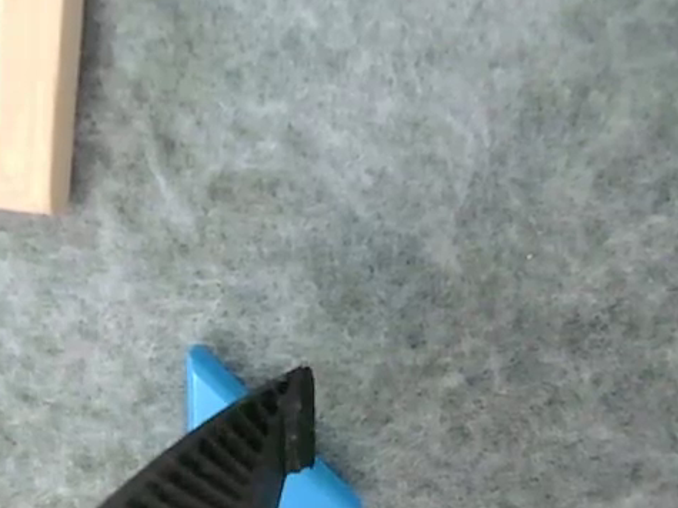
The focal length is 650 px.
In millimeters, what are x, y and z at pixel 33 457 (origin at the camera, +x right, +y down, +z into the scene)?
(-66, 44, 140)

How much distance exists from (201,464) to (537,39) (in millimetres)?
100

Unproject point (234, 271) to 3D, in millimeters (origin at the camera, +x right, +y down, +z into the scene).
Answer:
(-22, 4, 135)

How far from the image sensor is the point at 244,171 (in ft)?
0.43

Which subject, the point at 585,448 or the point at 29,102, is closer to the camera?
the point at 29,102

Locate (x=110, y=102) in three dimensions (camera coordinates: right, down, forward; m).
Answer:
(-0.045, -0.030, 0.129)

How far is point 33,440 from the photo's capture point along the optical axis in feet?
0.46

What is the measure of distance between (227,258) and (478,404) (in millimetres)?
63

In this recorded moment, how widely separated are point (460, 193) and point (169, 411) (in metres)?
0.08

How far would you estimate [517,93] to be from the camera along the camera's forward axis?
13.1 cm

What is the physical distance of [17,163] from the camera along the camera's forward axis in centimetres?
12.0

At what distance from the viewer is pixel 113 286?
0.14 metres

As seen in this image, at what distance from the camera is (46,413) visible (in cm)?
13.8

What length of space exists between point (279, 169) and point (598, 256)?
0.07 m

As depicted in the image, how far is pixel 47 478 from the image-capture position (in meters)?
0.14

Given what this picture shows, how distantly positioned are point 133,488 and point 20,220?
7.0cm

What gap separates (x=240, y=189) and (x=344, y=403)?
0.167 feet

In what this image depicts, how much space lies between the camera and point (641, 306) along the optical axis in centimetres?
13.8

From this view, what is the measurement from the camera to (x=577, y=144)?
0.13 m
